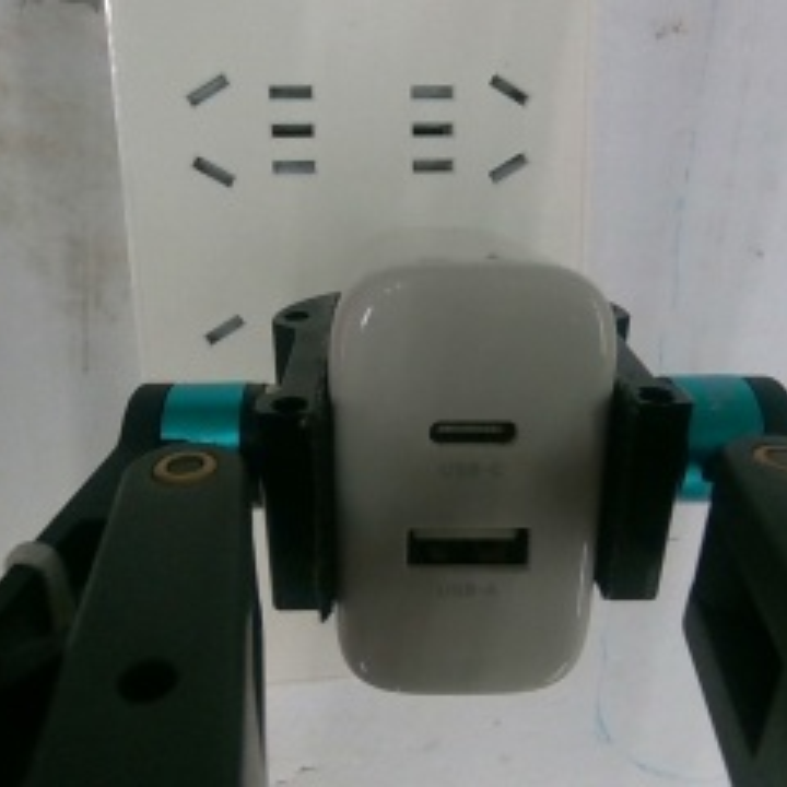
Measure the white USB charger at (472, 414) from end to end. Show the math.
Actual size ≈ 5.9 cm
Endpoints: (472, 263), (472, 693)
Size in the image = 693 - 263 = 430 px
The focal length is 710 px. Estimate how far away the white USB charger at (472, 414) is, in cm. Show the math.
Distance from the camera = focal length × actual size / size in the image = 710 × 5.9 / 430 = 9.7 cm
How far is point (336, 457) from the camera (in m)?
0.092
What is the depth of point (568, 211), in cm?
13.2
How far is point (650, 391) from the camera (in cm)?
8.9
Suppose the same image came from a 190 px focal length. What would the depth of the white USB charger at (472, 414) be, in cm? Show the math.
Distance from the camera = focal length × actual size / size in the image = 190 × 5.9 / 430 = 2.6 cm
